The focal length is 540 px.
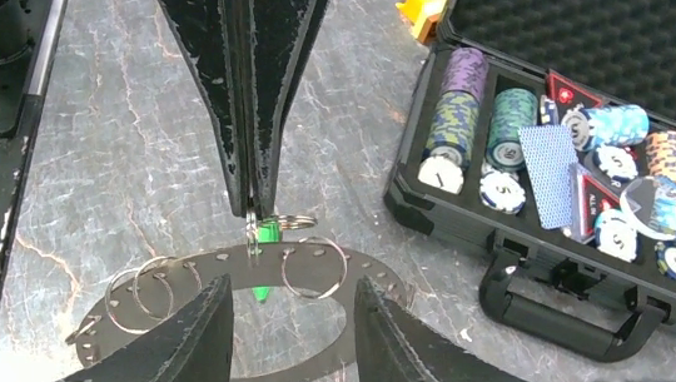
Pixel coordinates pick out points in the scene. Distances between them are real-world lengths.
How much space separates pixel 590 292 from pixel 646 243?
0.065 metres

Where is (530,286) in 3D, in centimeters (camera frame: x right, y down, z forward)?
(16.3, 8.2, 47.0)

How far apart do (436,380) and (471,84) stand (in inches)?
17.96

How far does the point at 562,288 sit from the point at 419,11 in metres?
0.351

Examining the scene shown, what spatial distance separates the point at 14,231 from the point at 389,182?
29.8cm

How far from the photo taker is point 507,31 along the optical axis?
58.0cm

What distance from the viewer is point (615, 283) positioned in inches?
17.26

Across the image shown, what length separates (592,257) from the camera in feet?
1.429

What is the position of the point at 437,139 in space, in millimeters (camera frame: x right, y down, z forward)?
(82, -42, 461)

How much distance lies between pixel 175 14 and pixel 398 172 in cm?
33.3

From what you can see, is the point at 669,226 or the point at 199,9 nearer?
the point at 199,9

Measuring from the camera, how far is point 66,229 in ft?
1.314

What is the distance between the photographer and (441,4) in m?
0.629

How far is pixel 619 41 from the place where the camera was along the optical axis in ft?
1.922

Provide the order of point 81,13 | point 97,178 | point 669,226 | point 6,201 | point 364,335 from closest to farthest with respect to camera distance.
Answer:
point 364,335 < point 6,201 < point 97,178 < point 669,226 < point 81,13

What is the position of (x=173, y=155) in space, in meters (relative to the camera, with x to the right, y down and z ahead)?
(-0.143, -0.030, 0.463)

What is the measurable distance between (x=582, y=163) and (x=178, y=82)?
37.9 centimetres

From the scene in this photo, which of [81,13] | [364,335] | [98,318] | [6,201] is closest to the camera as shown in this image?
[364,335]

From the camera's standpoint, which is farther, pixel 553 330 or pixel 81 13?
pixel 81 13

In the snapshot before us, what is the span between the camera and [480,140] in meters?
0.486

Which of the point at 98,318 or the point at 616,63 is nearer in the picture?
the point at 98,318

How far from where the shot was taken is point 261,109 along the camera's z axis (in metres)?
0.142

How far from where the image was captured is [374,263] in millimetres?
450
